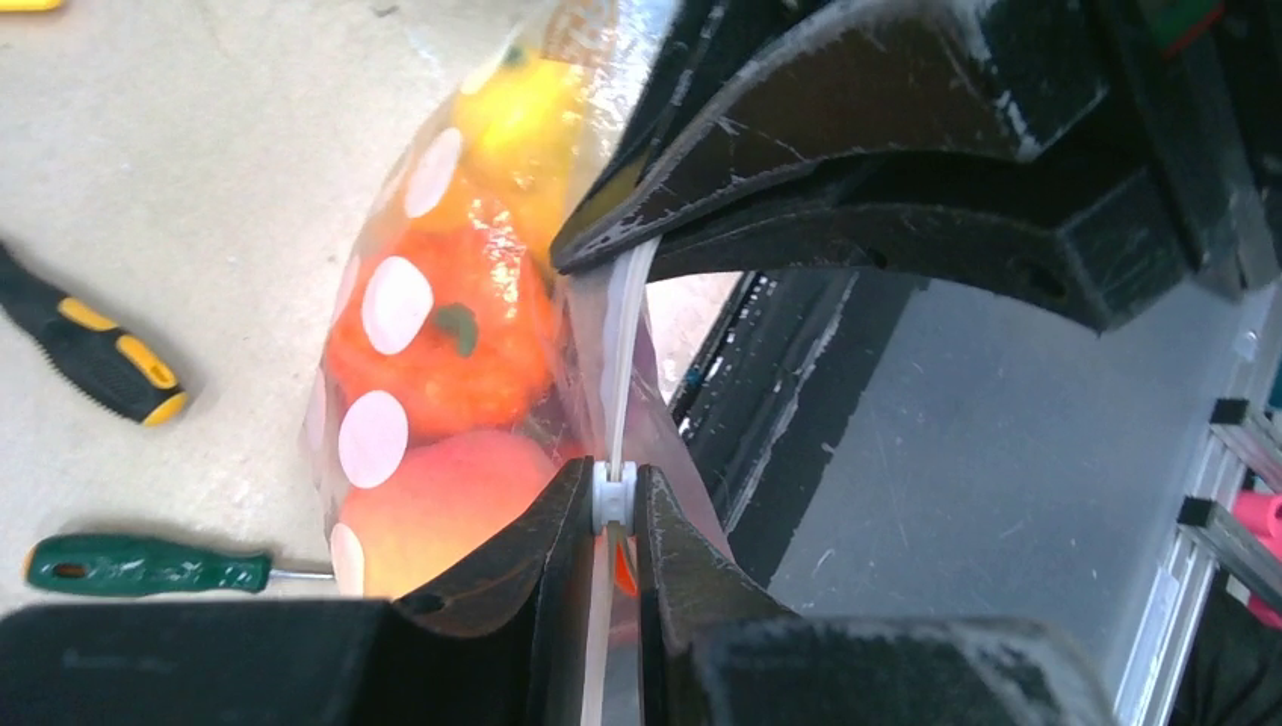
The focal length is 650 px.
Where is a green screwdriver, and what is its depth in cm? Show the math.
Pixel: (109, 566)
Edge pixels: (179, 543), (179, 592)
Size in the image = 592 − 543 = 49 px
True size ≈ 2.1 cm
Distance = focal length × true size ÷ size in the image = 650 × 2.1 ÷ 49 = 27.9 cm
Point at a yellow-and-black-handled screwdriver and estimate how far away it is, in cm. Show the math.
Pixel: (95, 354)
Edge pixels: (59, 371), (100, 313)
Size in the image = √((100 − 59)² + (371 − 313)²) = 71 px
True size ≈ 2.8 cm
Distance = focal length × true size ÷ size in the image = 650 × 2.8 ÷ 71 = 25.6 cm
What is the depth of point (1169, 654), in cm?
61.3
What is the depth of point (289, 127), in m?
0.325
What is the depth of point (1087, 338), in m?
0.572
